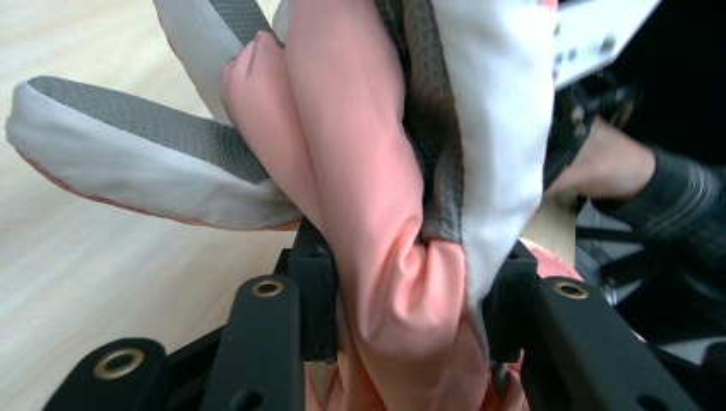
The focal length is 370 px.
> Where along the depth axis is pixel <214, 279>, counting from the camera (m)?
About 0.188 m from the camera.
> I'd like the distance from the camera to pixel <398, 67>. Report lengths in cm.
That's 7.2 cm.
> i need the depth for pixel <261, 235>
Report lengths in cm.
About 21.2 cm from the camera.
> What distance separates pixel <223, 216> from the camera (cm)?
Estimated at 9.1 cm.
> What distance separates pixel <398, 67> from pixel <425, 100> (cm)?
approx 0.8 cm
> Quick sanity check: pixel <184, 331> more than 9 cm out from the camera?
Yes
